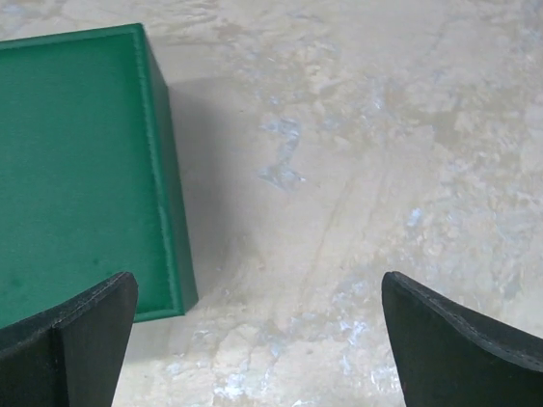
> Find the left/right offset of the small green tray at pixel (14, 200) relative to the tips of the gripper. (in cm) Roughly is fine. Just the number. Count right as positive.
-14
> Along the approach direction, how far must the gripper still advance to reach the small green tray at pixel (14, 200), in cm? Roughly is fine. Just the number.
8
